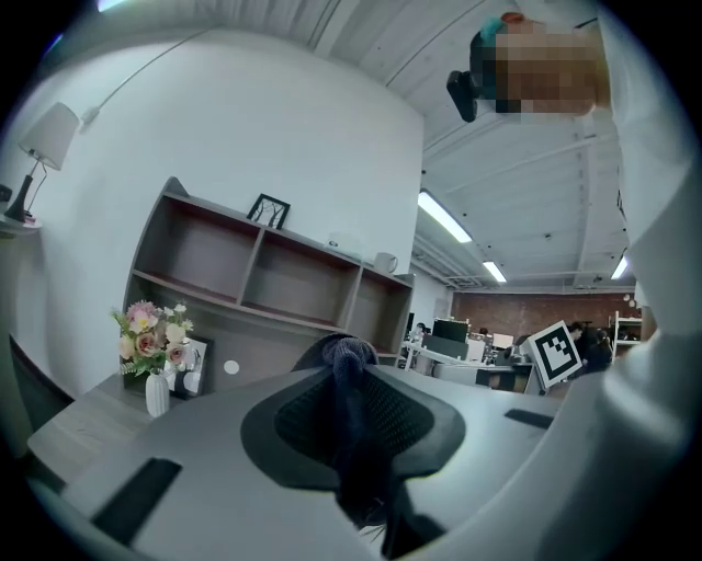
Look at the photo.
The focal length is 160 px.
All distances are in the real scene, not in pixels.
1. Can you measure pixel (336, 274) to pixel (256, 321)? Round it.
Best guess: 13 inches.
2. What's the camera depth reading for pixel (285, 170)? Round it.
That's 21 inches.
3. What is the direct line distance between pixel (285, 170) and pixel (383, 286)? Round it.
Looks like 25 inches.
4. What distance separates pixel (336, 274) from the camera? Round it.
Depth: 25 inches.
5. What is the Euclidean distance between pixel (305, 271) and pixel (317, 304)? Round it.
~5 inches
